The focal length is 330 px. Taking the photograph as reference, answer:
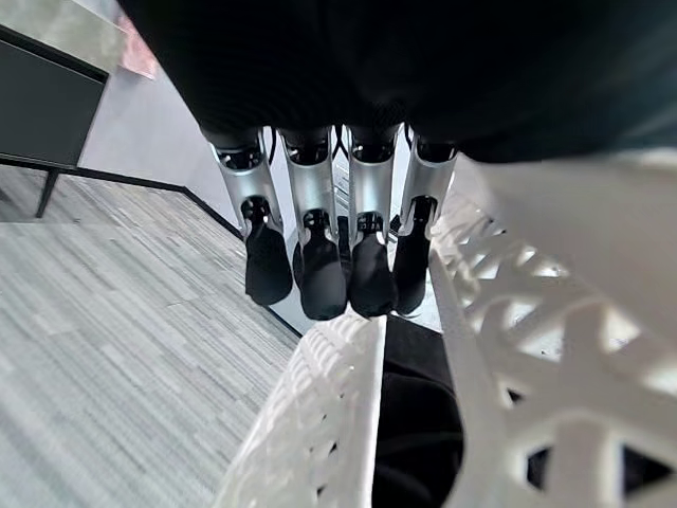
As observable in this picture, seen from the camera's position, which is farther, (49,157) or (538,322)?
(49,157)

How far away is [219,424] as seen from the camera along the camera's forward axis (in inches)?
36.84

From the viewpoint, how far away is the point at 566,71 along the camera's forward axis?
0.158 feet

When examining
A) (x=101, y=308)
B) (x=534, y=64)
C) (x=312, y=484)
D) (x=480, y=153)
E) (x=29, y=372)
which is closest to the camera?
(x=534, y=64)

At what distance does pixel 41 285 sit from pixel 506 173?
1.259 m

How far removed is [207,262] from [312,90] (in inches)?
64.39

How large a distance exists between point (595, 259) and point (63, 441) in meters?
0.964

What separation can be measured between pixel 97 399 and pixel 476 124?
3.355 ft

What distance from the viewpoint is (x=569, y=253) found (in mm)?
71

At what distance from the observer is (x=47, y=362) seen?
799 millimetres

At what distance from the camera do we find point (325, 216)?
113mm

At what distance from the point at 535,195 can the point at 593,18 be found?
3.9 centimetres

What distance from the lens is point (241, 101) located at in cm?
6.5

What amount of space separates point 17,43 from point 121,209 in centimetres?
77.5

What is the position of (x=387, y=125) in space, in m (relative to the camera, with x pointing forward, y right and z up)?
(0.072, 0.010, 0.032)

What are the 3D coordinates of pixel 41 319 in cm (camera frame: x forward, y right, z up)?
(87.5, -79.7, -12.1)

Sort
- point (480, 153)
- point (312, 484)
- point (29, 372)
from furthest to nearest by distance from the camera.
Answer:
point (29, 372)
point (312, 484)
point (480, 153)

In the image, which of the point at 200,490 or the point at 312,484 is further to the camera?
the point at 200,490

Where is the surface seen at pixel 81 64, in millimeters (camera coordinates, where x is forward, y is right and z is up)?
(953, -757, 608)

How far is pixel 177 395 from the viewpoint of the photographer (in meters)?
0.931

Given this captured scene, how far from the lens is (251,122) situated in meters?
0.071

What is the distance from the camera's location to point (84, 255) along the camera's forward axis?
114.2cm

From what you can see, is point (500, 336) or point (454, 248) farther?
point (454, 248)
